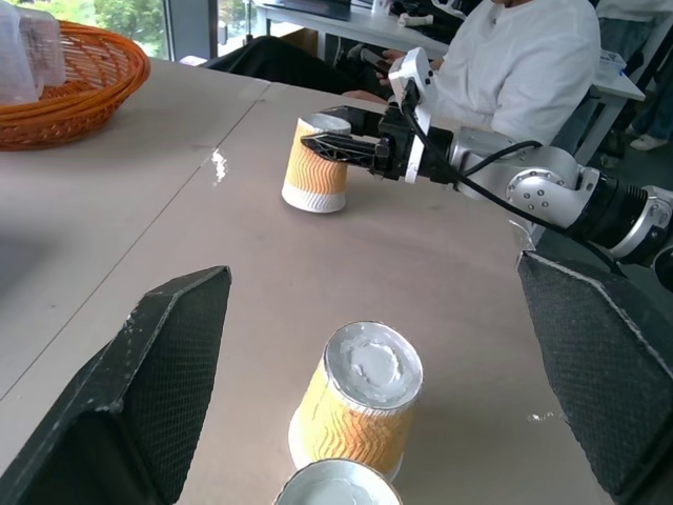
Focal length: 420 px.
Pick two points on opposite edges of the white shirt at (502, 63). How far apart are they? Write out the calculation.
Real size ≈ 34.3 cm
Edge pixels: (444, 56), (594, 76)
Size in the image = √((594 − 444)² + (76 − 56)²) = 151 px
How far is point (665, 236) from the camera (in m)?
0.318
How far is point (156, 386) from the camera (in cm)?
6.5
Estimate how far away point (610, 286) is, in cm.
7.3
